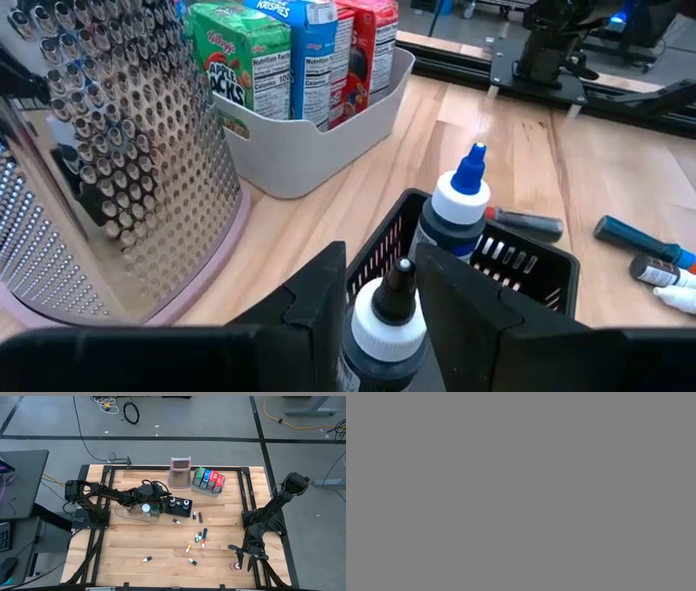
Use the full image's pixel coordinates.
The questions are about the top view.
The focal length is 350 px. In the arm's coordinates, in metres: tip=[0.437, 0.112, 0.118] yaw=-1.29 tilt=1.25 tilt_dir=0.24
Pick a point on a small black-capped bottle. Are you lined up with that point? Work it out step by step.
Small black-capped bottle: at (383, 328)
Spot straight below the gripper: (376, 294)
Error right in the picture ≈ 0.003 m
Error up in the picture ≈ -0.006 m
Picture right, in the arm's axes = (cos(yaw), sin(yaw)) = (cos(-1.29), sin(-1.29)) = (0.277, -0.961)
Picture up, in the arm's axes = (-sin(yaw), cos(yaw)) = (0.961, 0.277)
Move = error right × picture right + error up × picture up = 0.003 × (0.277, -0.961) + (-0.006) × (0.961, 0.277) = (-0.005, -0.005) m
Target = tip + move = (0.437, 0.112) + (-0.005, -0.005) = (0.432, 0.107) m
Distance to move = √((-0.005)² + (-0.005)²) = 0.007 m
Lined up (within 0.02 m)? 0.007 < 0.02, so yes
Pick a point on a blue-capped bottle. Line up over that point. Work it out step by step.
Blue-capped bottle: at (457, 201)
Spot straight below the gripper: (376, 294)
Error right in the picture ≈ 0.043 m
Error up in the picture ≈ 0.059 m
Picture right, in the arm's axes = (cos(yaw), sin(yaw)) = (cos(-1.29), sin(-1.29)) = (0.277, -0.961)
Picture up, in the arm's axes = (-sin(yaw), cos(yaw)) = (0.961, 0.277)
Move = error right × picture right + error up × picture up = 0.043 × (0.277, -0.961) + 0.059 × (0.961, 0.277) = (0.069, -0.025) m
Target = tip + move = (0.437, 0.112) + (0.069, -0.025) = (0.506, 0.087) m
Distance to move = √(0.069² + (-0.025)²) = 0.073 m
Lined up already (within 0.02 m)? 0.073 ≥ 0.02, so no
